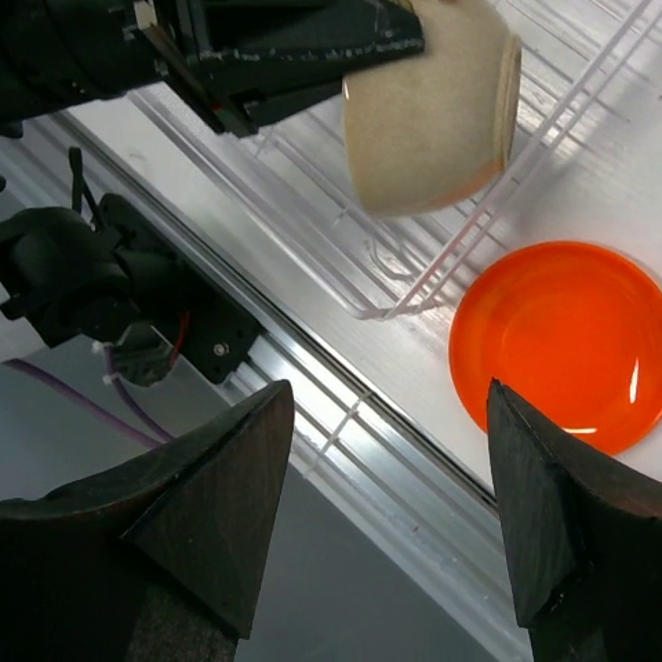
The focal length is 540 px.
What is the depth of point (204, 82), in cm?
20.0
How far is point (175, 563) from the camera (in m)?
0.08
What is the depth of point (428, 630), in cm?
43.5
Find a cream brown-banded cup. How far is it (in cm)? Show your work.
Location: (430, 116)
Edge pixels: (345, 108), (516, 108)
Size in pixels = 516 - 345 = 171 px
Real size ~ 7.4 cm
Distance from the camera = focal length * real size / size in pixels = 540 * 7.4 / 171 = 23.4 cm
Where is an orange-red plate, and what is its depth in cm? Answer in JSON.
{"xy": [566, 323], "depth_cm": 37.1}
